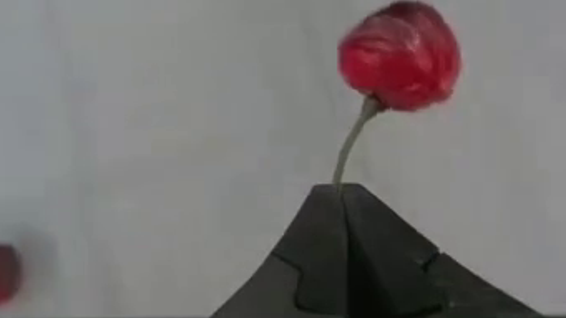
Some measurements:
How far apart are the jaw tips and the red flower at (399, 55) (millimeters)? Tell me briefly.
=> The Euclidean distance from the gripper fingertips to the red flower at (399, 55) is 32 mm.
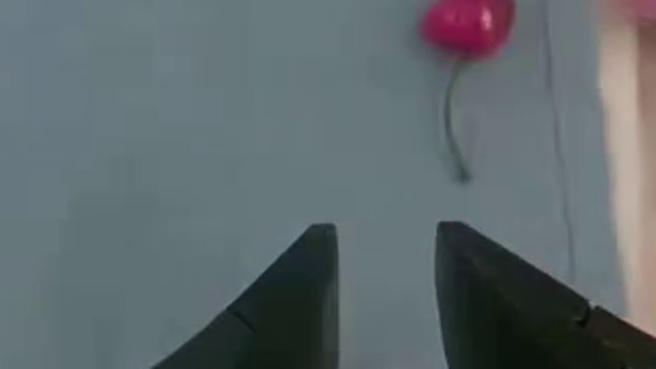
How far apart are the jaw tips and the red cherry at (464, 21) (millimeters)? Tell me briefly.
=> The Euclidean distance from the gripper fingertips to the red cherry at (464, 21) is 86 mm.
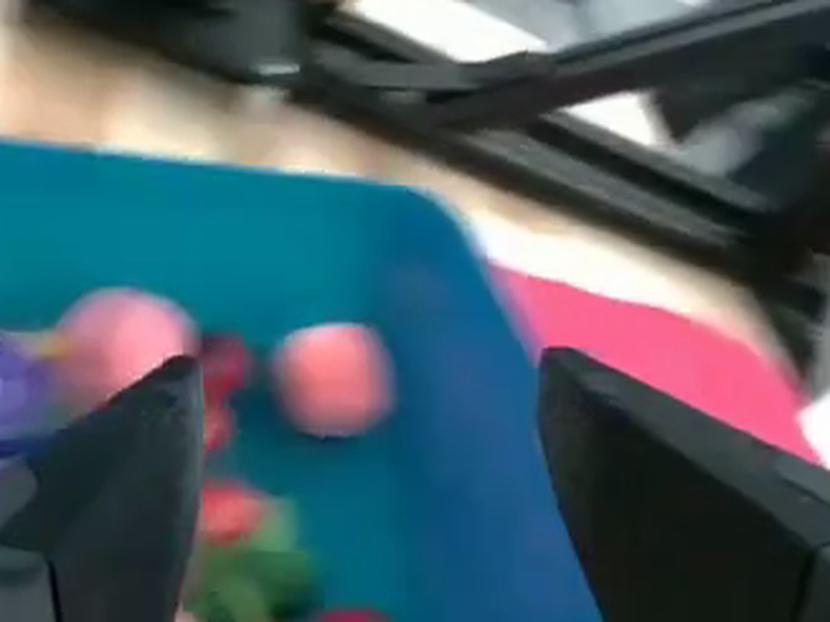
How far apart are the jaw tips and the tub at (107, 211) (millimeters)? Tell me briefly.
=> The Euclidean distance from the gripper fingertips to the tub at (107, 211) is 107 mm.
